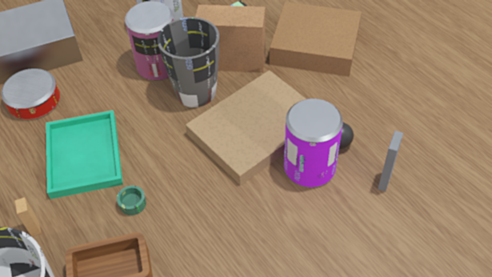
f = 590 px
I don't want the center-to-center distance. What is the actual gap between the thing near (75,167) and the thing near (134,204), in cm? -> About 1.8cm.
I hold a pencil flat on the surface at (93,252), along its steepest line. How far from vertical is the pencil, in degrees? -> About 0 deg.
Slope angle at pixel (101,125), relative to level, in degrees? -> About 0 deg.
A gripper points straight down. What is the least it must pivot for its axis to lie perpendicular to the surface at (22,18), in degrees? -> About 0 deg.
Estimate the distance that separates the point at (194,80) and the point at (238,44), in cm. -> About 10.7cm.
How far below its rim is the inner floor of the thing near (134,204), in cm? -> About 1.4cm.
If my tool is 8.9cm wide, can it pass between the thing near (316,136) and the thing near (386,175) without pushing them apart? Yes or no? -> No.
